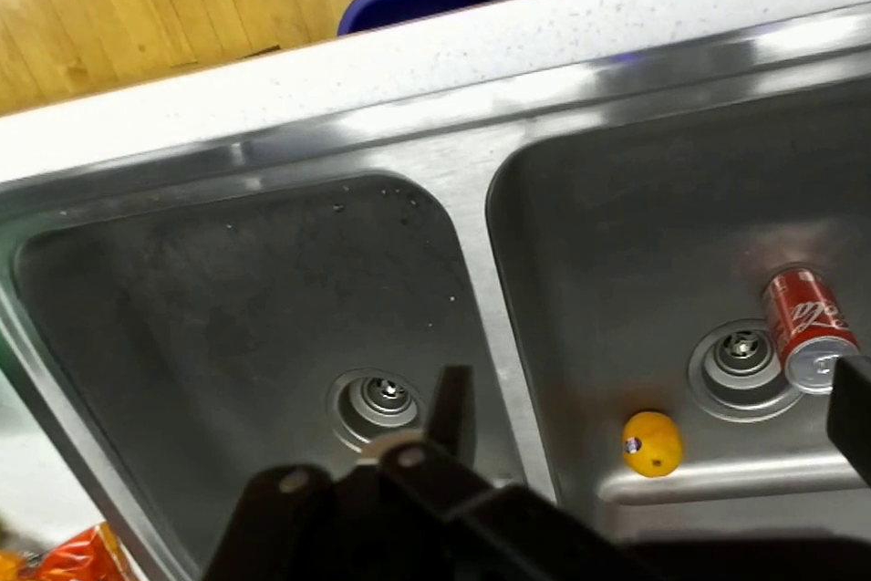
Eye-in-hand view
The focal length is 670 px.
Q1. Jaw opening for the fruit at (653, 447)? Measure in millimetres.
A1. 55

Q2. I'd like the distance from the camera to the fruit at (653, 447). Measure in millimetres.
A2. 616

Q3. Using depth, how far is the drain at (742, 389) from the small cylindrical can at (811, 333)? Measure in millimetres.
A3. 183

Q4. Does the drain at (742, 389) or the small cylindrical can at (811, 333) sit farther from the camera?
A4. drain

